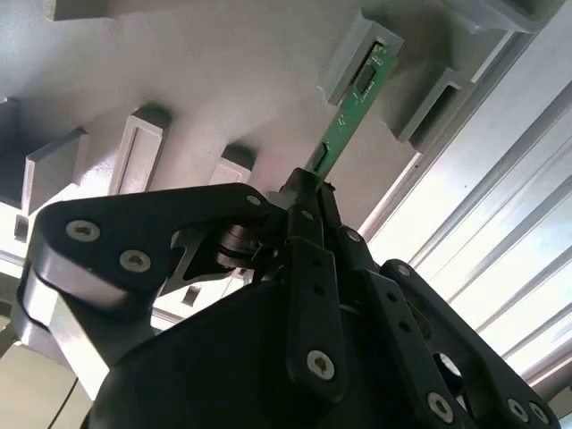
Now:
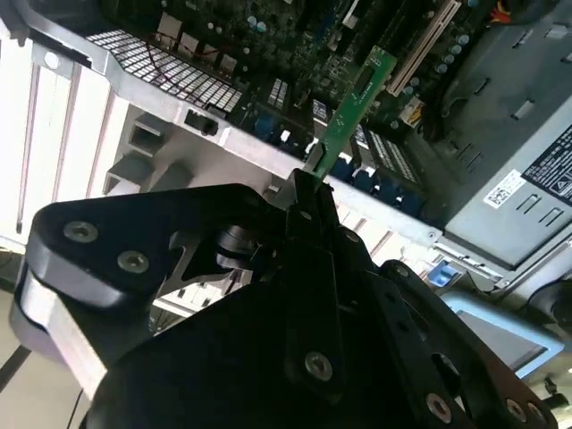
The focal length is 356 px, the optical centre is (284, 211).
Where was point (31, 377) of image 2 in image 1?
out of view
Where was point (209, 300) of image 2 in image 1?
hidden
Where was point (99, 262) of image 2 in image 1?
on the gripper
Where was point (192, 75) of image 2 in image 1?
out of view
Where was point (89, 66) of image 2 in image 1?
out of view
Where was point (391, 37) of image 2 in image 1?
out of view
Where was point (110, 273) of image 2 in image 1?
on the gripper
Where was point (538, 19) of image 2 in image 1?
out of view
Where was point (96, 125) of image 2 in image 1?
out of view
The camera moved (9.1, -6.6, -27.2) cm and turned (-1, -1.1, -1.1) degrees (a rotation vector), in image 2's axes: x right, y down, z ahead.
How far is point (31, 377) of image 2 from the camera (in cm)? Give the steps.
Same point in image 1: out of view, so can't triangulate
Depth by eye ≈ 149.5 cm
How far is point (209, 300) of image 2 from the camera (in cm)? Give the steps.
Same point in image 1: hidden, so can't triangulate
Depth by eye ≈ 53.4 cm
